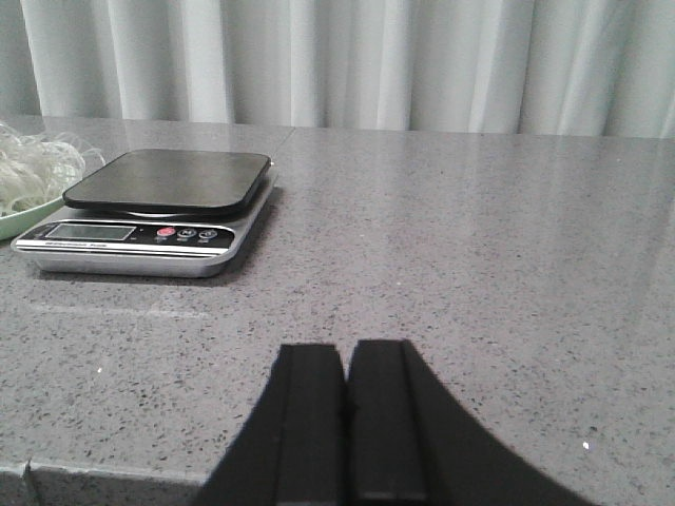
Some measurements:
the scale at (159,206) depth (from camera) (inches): 15
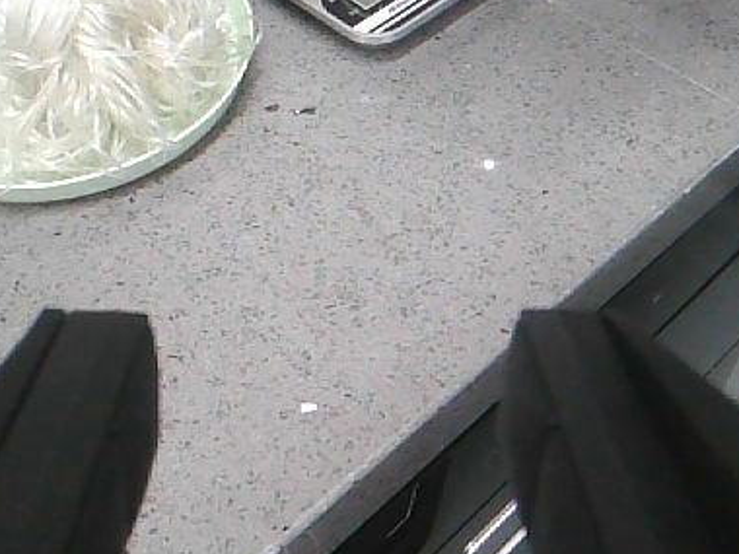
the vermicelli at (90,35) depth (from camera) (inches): 15
